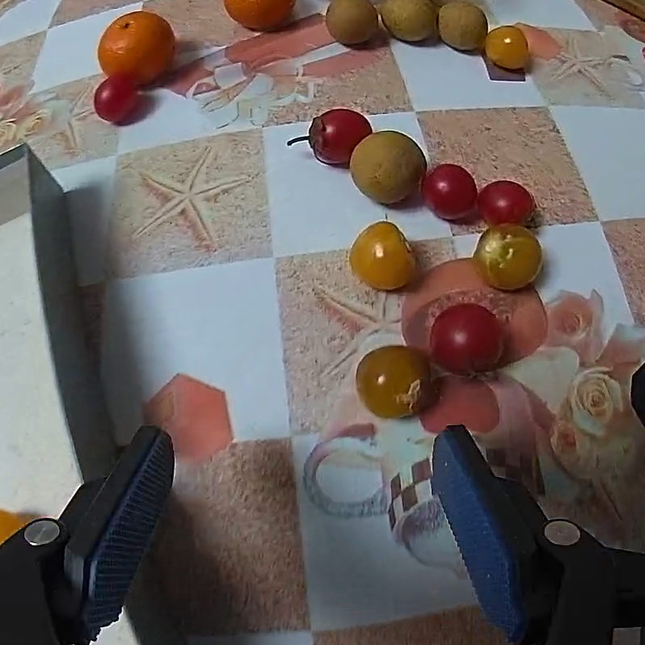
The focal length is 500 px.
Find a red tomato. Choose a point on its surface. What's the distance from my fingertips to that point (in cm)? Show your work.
Where the fingertips would meet: at (301, 433), depth: about 13.1 cm
Red tomato: at (465, 339), depth: about 14.3 cm
Ahead = object depth - fingertip depth = 14.3 - 13.1 = 1.2 cm
Right of the fingertips: about 4.9 cm
Down from the fingertips: about -2.4 cm
Total distance = sqrt(ahead^2 + right^2 + down^2) = sqrt(1.2^2 + 4.9^2 + (-2.4)^2) = 5.6 cm
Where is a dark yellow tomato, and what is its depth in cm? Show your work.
Position in the image: (393, 381)
Edges: (396, 345), (396, 419)
Apparent span = 419 - 345 = 74 px
Real span: about 2.1 cm
Depth = focal length * real span / apparent span = 500 * 2.1 / 74 = 14.2 cm
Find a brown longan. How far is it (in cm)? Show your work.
Position in the image: (387, 166)
Edges: (352, 154), (422, 180)
Apparent span = sqrt((422 - 352)^2 + (180 - 154)^2) = 75 px
Real span: about 2.6 cm
Depth = focal length * real span / apparent span = 500 * 2.6 / 75 = 17.3 cm
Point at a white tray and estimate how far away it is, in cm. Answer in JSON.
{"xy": [40, 205], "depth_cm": 16.2}
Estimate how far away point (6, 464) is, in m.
0.150
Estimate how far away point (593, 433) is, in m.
0.144
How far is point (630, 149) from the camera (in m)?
0.188
